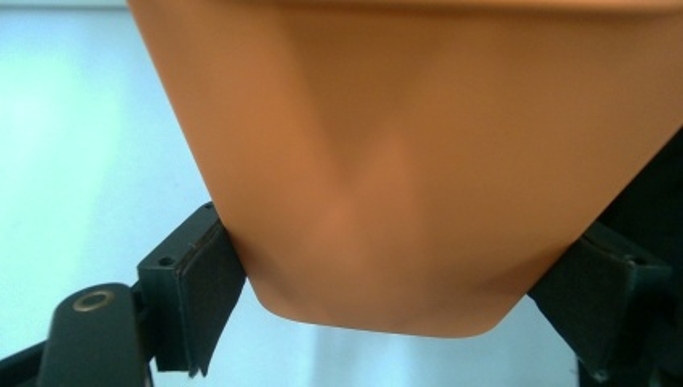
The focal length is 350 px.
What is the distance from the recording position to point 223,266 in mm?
73

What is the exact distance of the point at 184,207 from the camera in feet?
0.592

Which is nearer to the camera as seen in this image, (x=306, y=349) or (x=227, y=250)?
(x=227, y=250)

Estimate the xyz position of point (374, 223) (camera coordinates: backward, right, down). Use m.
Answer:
(-0.065, 0.006, 0.006)

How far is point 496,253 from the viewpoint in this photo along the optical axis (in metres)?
0.069

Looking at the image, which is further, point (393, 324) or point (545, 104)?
point (393, 324)

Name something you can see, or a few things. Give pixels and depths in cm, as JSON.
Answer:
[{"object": "orange phone case", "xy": [403, 162], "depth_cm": 5.3}]

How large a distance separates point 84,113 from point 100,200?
0.056 m

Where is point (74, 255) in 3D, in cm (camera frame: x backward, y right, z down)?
(-17.9, -13.8, 3.3)

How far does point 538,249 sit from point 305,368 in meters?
0.124

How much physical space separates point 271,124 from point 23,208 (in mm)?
216

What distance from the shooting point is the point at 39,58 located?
0.215 metres

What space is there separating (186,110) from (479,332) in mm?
92

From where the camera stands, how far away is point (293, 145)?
0.052 metres

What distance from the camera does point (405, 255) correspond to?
7.2cm

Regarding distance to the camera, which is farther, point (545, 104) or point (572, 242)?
point (572, 242)

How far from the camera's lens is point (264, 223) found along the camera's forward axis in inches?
2.68

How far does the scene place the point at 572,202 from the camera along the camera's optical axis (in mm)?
56
